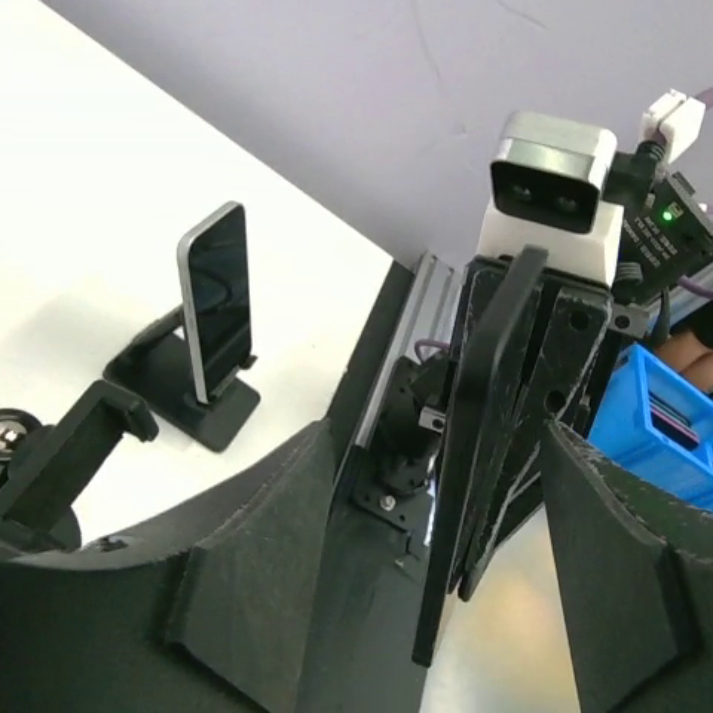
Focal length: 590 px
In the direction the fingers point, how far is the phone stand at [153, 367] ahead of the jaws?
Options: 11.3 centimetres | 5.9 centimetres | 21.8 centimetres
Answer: 21.8 centimetres
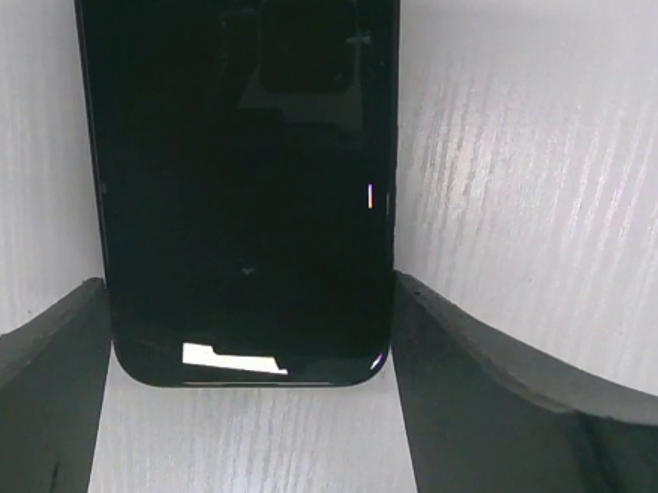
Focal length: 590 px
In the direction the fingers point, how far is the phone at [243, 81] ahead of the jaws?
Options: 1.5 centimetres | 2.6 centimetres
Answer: 2.6 centimetres
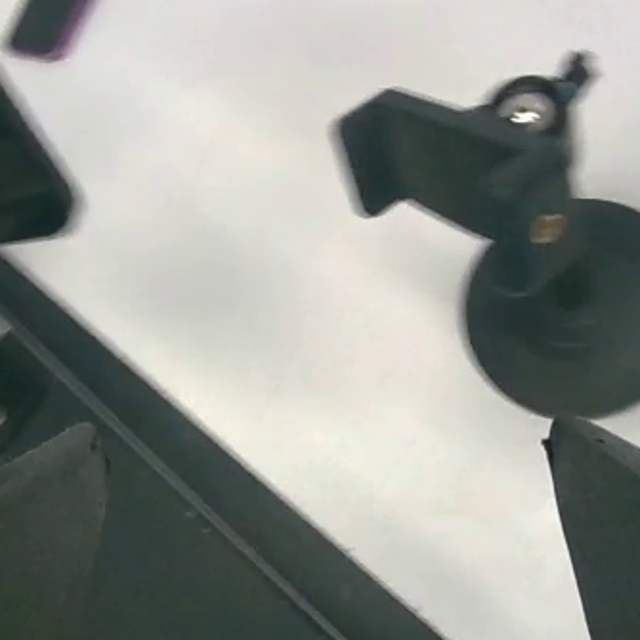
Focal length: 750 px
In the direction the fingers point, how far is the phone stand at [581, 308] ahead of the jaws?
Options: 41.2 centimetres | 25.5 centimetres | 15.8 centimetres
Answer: 15.8 centimetres
